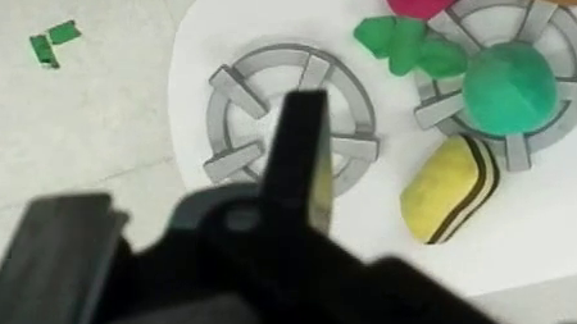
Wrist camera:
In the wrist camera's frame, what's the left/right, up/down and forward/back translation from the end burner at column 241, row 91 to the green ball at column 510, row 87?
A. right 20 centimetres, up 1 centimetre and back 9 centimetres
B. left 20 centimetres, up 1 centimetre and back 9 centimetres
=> A. right 20 centimetres, up 1 centimetre and back 9 centimetres
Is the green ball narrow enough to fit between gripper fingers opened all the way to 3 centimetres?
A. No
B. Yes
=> A. No
